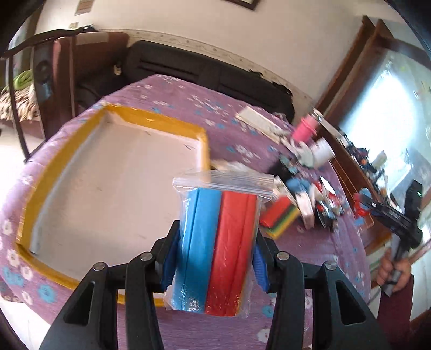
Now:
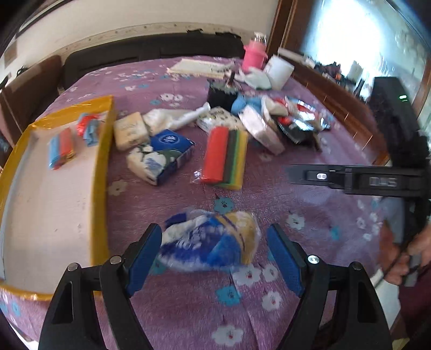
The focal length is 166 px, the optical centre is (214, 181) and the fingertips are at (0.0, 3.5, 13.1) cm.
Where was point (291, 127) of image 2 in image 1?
[323, 214]
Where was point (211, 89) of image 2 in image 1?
[280, 163]
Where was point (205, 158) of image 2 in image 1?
[267, 211]
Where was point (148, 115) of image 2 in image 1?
[233, 165]
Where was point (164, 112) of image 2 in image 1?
[246, 169]
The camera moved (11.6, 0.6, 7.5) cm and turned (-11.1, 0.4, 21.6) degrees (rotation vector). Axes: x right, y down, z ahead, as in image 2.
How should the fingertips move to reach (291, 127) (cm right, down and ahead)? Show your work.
Match in image 1: (323, 214)
Lens distortion: too large to triangulate
Depth by eye ~ 22.3 cm
Right of the camera ~ 11.5 cm
Down from the camera ~ -8.1 cm
Offset = (right, down, depth) - fingertips = (11.5, -8.1, 22.3) - (0.0, 3.5, 13.1) = (11.5, -11.6, 9.2) cm
If I closed now, would that point be between the fingertips? no
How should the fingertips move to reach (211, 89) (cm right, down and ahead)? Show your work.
Match in image 1: (280, 163)
Lens distortion: too large to triangulate
Depth by eye ~ 26.8 cm
Right of the camera ~ -0.6 cm
Down from the camera ~ -16.6 cm
Offset = (right, down, depth) - fingertips = (-0.6, -16.6, 26.8) - (0.0, 3.5, 13.1) = (-0.6, -20.1, 13.7) cm
If I closed now, would that point be between the fingertips? no
